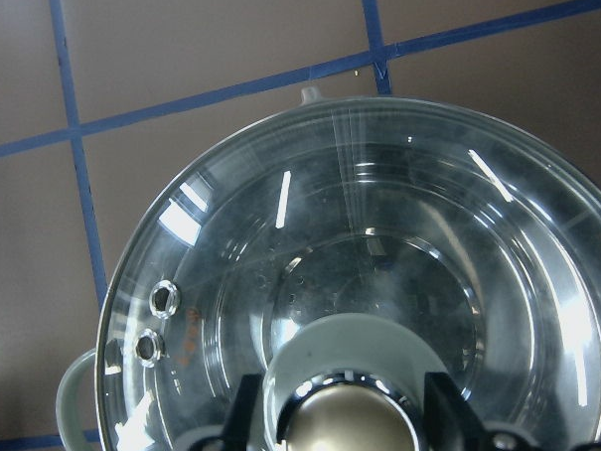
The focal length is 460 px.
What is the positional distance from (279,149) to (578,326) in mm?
160

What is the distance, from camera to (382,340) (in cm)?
15.7

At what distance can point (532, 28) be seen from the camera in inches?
11.99

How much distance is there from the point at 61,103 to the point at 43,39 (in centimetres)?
5.7

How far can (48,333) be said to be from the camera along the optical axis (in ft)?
1.216

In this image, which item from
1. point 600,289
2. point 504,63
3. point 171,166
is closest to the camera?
point 600,289

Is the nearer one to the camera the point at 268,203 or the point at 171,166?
the point at 268,203

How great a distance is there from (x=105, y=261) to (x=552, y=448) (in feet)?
1.045

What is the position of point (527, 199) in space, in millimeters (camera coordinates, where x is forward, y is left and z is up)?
(203, -102, 12)

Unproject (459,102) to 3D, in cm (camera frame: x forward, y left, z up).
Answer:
(31.4, -11.0, 8.5)

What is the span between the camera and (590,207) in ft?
0.589

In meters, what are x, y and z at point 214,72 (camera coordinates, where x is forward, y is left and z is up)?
(0.347, 0.065, 0.116)

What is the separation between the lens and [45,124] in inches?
14.73

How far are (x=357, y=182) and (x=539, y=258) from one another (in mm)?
97

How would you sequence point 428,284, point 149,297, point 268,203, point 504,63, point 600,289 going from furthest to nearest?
point 504,63 > point 428,284 > point 268,203 > point 149,297 > point 600,289

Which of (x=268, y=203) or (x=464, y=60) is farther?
(x=464, y=60)

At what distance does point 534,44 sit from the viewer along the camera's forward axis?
0.998ft

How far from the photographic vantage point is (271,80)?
33.9 cm

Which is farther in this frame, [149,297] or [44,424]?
[44,424]

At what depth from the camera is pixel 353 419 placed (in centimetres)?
13.6

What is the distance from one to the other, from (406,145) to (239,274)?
118mm

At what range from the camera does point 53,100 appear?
0.373 meters

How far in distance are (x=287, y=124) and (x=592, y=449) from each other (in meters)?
0.163
